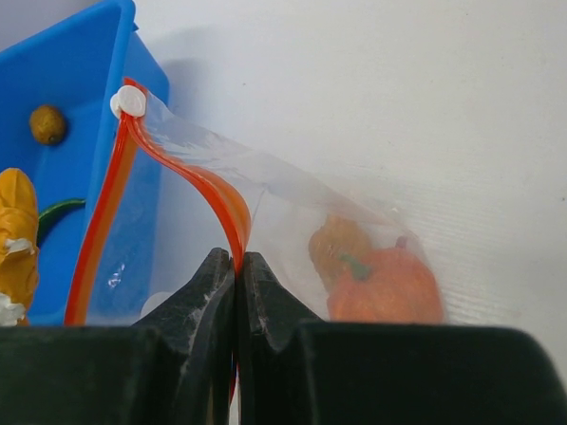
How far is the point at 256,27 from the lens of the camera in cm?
53.8

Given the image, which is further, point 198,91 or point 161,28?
point 161,28

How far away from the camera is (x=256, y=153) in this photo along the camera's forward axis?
1.516 ft

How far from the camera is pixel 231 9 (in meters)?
0.57

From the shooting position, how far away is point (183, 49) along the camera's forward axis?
0.58 m

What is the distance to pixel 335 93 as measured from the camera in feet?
1.49

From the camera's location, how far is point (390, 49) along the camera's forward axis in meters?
0.45

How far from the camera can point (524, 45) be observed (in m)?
0.39

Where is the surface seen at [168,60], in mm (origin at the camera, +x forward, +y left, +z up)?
(585, 169, 224)

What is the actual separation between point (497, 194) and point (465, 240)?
47 millimetres

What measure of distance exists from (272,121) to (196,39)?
0.21 meters

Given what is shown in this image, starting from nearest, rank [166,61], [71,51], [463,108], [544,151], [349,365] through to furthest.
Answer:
1. [349,365]
2. [544,151]
3. [463,108]
4. [71,51]
5. [166,61]

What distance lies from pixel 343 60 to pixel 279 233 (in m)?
0.21

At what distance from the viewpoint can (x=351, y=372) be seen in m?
0.03

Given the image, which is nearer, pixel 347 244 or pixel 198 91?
pixel 347 244

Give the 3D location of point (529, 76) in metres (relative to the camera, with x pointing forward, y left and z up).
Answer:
(0.381, -0.216, 0.121)

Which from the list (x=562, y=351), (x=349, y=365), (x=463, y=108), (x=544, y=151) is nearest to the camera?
(x=349, y=365)

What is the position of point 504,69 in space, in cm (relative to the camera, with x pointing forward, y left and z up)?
(39.2, -20.1, 13.1)

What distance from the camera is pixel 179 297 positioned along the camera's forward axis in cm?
9.7

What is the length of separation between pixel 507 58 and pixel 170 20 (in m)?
0.47

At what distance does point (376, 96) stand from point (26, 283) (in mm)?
374

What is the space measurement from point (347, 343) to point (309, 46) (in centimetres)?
50.3

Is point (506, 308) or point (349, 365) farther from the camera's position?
point (506, 308)
